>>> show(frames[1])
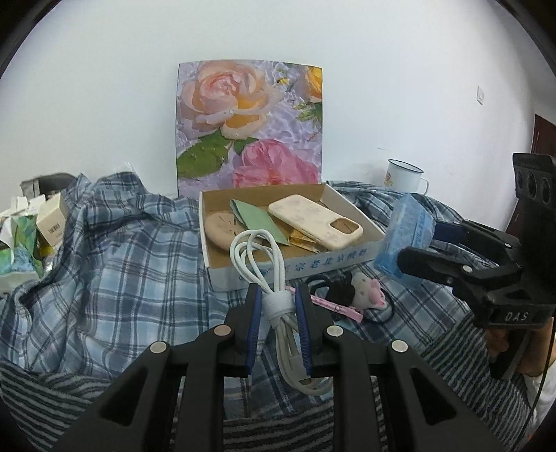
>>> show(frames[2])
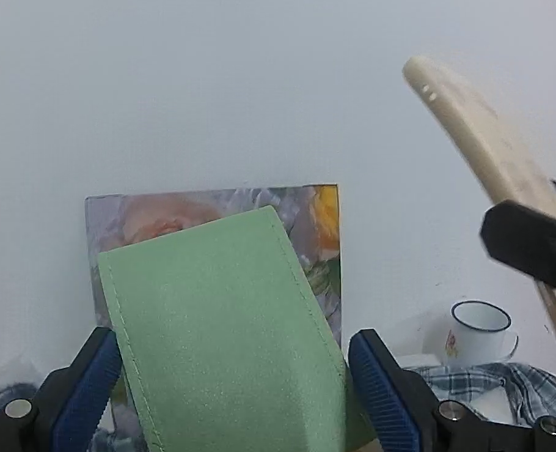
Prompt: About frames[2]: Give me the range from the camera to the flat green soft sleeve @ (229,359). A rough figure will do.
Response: 11 cm.

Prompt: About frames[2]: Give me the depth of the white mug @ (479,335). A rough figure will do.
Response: 49 cm.

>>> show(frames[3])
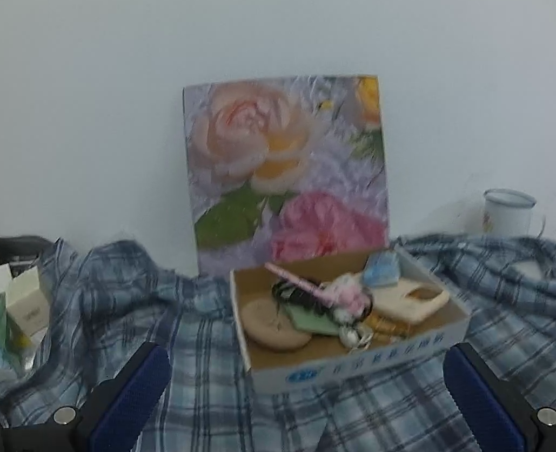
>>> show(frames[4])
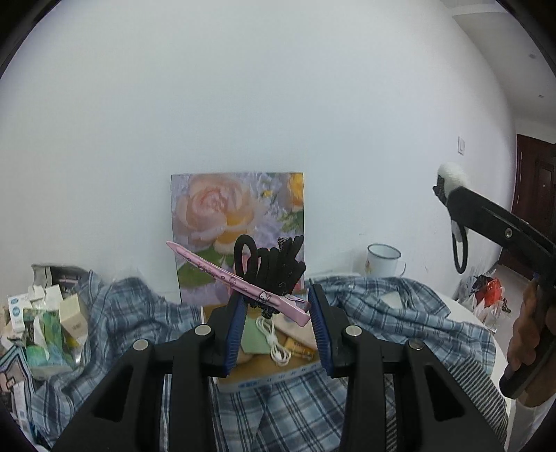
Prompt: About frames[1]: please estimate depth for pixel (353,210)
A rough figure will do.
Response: 34 cm.

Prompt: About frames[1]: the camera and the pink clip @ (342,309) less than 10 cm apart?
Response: No.

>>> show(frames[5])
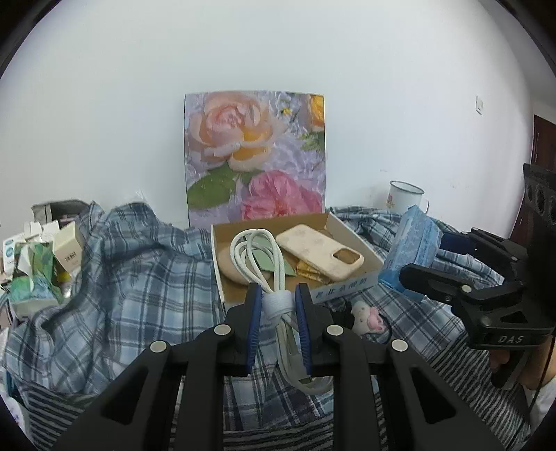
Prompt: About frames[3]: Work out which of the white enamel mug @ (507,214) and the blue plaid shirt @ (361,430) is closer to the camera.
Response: The blue plaid shirt.

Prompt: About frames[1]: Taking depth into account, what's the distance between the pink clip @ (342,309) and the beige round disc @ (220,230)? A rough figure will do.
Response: 17 cm.

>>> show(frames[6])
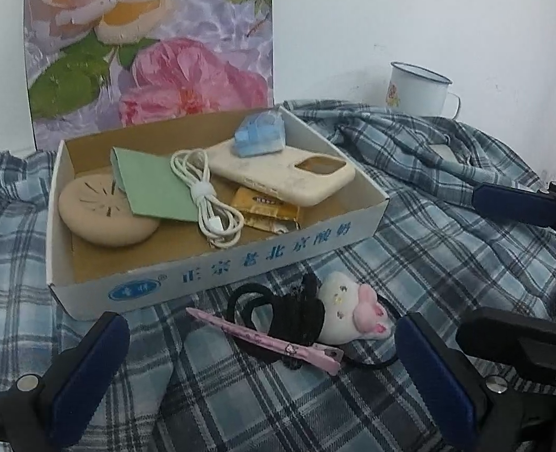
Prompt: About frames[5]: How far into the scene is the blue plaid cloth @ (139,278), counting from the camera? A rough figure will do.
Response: 25 cm.

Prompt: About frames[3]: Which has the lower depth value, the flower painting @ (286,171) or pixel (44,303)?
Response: Pixel (44,303).

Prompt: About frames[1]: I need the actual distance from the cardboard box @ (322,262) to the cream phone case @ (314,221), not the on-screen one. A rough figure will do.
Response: 8 cm.

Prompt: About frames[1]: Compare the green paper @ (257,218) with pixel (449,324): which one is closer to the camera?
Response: Pixel (449,324).

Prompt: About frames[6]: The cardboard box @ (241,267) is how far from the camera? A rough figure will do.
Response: 20 cm.

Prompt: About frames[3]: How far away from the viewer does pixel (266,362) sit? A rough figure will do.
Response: 31 cm.

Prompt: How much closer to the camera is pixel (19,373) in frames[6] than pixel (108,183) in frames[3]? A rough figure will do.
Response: 35 cm.

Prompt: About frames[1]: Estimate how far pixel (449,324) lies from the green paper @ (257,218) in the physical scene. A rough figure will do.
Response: 30 cm.

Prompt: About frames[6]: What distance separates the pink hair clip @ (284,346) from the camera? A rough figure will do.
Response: 16 cm.

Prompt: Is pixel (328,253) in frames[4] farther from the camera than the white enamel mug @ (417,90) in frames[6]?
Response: Yes.

